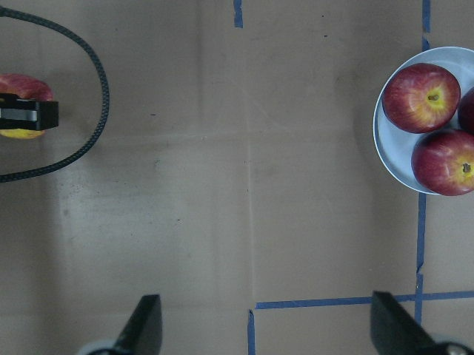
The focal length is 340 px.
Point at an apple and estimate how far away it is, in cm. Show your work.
Location: (422, 95)
Opposite edges: (388, 81), (453, 114)
Size in pixels = √((453 - 388)² + (114 - 81)²) = 73 px
Actual size ≈ 7.8 cm
Depth = focal length · actual size / size in pixels = 340 · 7.8 / 73 = 36.3 cm
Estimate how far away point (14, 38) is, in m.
0.424
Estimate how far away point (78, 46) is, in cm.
42.6
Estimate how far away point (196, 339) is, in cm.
48.6
